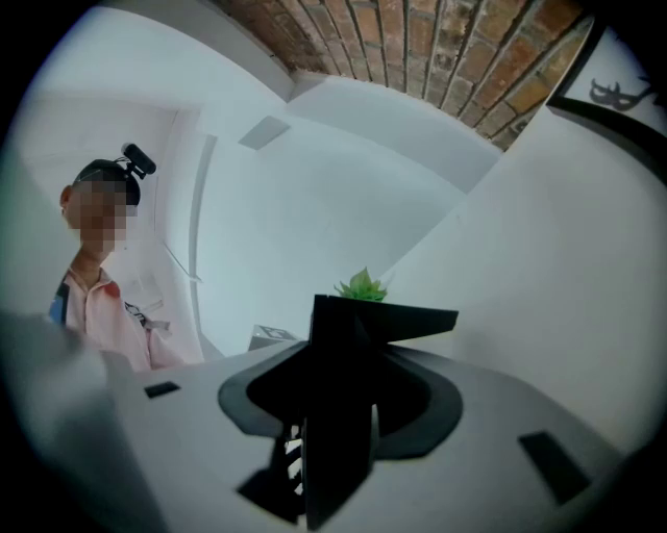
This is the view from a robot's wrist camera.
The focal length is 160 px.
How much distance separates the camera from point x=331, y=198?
672 millimetres
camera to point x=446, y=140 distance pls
357 millimetres
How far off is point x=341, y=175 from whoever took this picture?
629 millimetres
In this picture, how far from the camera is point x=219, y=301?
1198 millimetres
